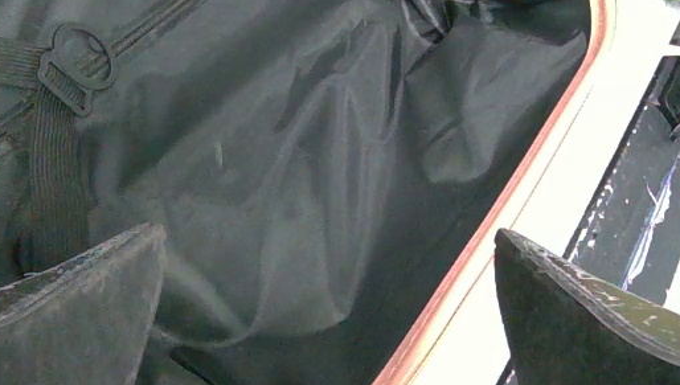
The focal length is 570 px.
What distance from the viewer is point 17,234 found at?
0.864ft

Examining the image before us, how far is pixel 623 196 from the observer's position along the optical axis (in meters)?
0.526

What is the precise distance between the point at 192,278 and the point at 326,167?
10.1 centimetres

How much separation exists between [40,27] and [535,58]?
0.291 meters

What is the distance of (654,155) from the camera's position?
562mm

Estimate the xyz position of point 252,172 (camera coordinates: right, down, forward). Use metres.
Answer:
(-0.050, -0.011, 0.324)

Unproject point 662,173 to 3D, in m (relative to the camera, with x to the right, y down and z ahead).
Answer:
(0.322, -0.019, 0.561)

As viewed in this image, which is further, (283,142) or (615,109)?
(615,109)

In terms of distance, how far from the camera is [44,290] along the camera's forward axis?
0.098 m

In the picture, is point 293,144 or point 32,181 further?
point 293,144

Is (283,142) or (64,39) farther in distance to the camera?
(283,142)

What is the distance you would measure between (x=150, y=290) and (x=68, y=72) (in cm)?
19.1

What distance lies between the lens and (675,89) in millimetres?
597

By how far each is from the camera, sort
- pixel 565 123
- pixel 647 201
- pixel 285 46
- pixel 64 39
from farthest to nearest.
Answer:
pixel 647 201 → pixel 285 46 → pixel 565 123 → pixel 64 39

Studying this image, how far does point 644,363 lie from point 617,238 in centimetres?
48.3

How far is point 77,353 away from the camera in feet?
0.341

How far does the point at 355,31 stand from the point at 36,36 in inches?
7.37

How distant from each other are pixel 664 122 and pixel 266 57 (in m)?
0.454

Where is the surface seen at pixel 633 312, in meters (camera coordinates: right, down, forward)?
(0.046, 0.019, 0.089)

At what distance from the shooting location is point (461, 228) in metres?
0.301

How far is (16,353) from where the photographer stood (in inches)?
3.35

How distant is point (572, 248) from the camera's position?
47.9 cm

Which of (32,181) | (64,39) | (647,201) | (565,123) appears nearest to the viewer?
(32,181)
